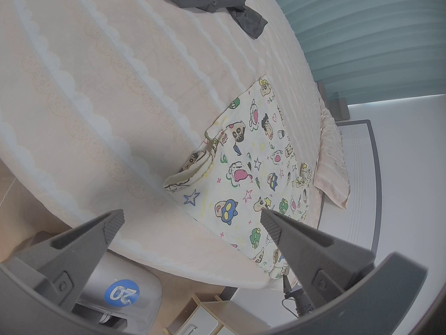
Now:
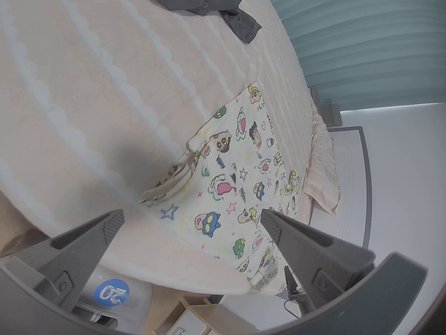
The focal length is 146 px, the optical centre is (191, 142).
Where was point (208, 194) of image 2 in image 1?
[226, 180]
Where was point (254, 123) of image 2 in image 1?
[265, 115]
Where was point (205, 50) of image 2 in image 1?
[216, 45]
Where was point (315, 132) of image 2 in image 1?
[324, 126]
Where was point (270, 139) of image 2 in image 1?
[281, 131]
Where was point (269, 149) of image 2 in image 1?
[281, 141]
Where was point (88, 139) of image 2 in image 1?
[114, 126]
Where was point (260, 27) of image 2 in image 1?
[266, 22]
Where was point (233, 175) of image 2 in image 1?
[248, 163]
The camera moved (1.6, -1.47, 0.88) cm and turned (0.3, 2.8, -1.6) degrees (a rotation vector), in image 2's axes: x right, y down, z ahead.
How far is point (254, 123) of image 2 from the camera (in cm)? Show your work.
Match in image 1: (265, 115)
Lens distortion: too large to triangulate
Estimated depth ≈ 31.1 cm
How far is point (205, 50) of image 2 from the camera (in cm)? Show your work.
Match in image 1: (216, 45)
Lens distortion: too large to triangulate
Estimated depth ≈ 23.2 cm
